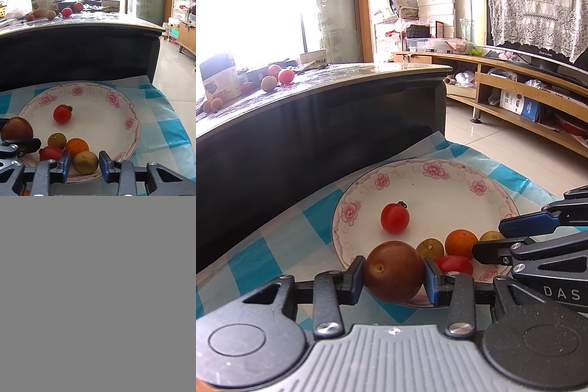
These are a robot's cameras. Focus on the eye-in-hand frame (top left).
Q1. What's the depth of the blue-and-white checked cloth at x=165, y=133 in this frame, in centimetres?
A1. 21.8 cm

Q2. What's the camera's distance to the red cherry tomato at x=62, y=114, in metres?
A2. 0.227 m

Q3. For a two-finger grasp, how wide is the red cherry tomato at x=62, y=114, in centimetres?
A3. 2.9 cm

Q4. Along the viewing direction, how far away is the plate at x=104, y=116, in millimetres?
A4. 240 mm

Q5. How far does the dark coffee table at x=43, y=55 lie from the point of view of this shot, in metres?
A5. 0.271 m

